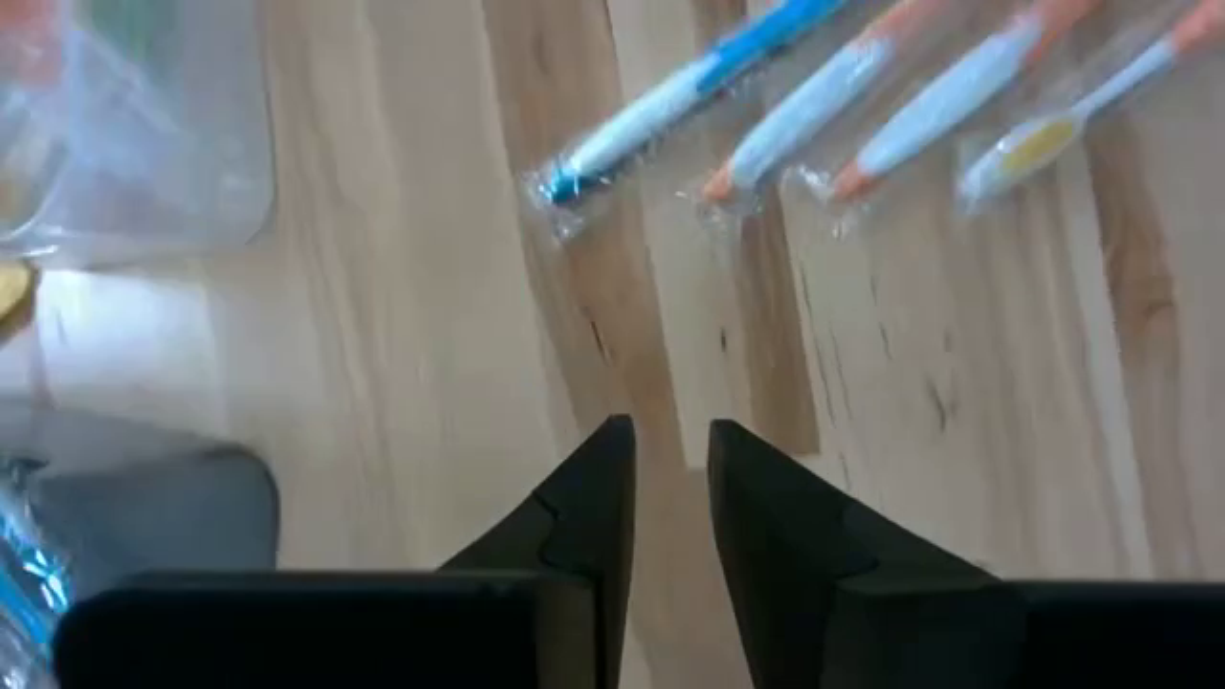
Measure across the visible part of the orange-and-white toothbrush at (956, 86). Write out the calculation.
Actual size ≈ 1.4 cm
Edges: (946, 73), (976, 110)
Apparent size = √((976 - 946)² + (110 - 73)²) = 48 px
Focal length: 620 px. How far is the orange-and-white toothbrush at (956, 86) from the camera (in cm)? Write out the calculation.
Depth = focal length · actual size / apparent size = 620 · 1.4 / 48 = 18.1 cm
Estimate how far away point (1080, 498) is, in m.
0.182
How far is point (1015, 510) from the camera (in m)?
0.186
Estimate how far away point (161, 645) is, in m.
0.035
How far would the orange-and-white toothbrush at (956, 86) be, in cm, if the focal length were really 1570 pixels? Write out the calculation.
Depth = focal length · actual size / apparent size = 1570 · 1.4 / 48 = 45.8 cm
